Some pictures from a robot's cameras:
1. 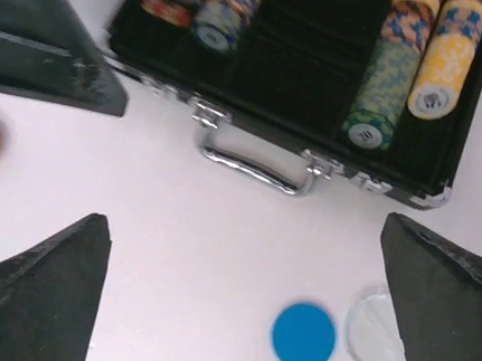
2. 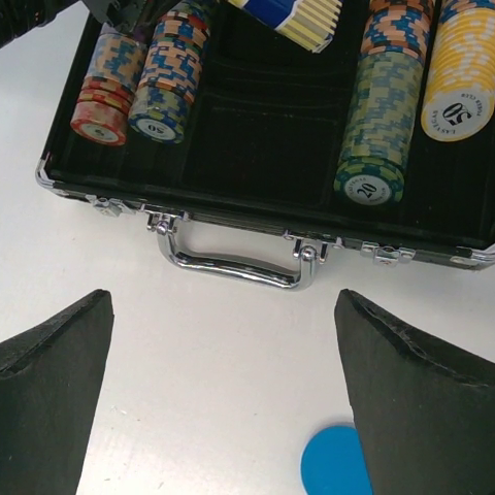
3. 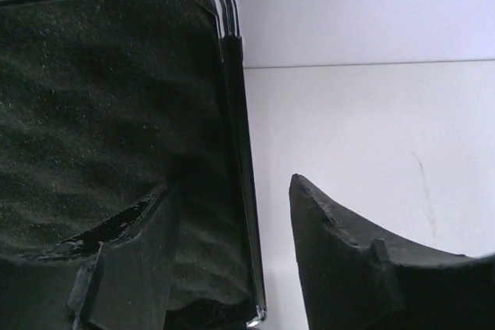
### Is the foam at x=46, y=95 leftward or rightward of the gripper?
Left.

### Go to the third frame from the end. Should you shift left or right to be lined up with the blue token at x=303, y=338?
Right.

